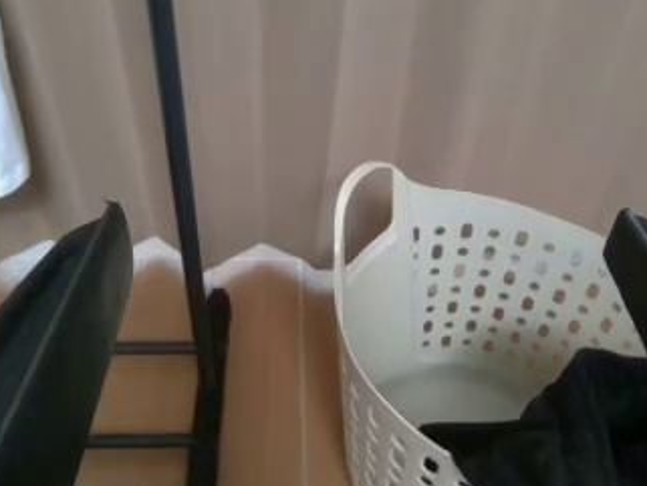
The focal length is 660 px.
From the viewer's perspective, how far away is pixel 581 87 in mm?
930

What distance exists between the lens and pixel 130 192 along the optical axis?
105.0 cm

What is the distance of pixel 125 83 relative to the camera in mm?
942

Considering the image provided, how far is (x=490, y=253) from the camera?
2.764 feet

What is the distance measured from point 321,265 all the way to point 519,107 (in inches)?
16.51

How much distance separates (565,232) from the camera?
788mm

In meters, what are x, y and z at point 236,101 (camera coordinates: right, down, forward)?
(-0.125, -0.205, 0.951)

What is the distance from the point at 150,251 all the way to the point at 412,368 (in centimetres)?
50.1

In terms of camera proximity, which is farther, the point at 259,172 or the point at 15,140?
the point at 259,172

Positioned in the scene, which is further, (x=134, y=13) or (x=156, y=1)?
(x=134, y=13)

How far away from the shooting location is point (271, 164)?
1.04m

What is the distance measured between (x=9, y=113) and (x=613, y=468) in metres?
0.72

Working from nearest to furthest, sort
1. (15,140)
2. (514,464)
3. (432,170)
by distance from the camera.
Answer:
(514,464)
(15,140)
(432,170)

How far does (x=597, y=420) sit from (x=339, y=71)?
0.56 metres

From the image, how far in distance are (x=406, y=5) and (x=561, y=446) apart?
57.2 cm

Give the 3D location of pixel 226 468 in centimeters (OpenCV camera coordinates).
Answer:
(-12.9, 30.4, 85.9)

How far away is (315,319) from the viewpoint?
1082 millimetres

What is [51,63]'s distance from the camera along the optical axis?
86.6cm

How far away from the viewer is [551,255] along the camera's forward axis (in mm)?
814

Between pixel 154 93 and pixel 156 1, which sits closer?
pixel 156 1

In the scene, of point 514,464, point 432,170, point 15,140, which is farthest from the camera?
point 432,170

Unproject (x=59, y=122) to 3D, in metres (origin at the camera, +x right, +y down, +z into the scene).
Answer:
(-0.372, -0.170, 0.915)

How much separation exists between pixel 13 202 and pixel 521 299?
795mm
